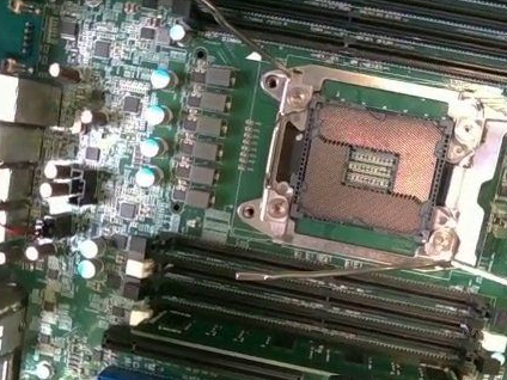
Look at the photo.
Tip to tip, the empty processor socket measures about seven centimetres.
In camera coordinates, the empty processor socket has a depth of twenty centimetres.
The physical width of the empty processor socket comes out to five centimetres.
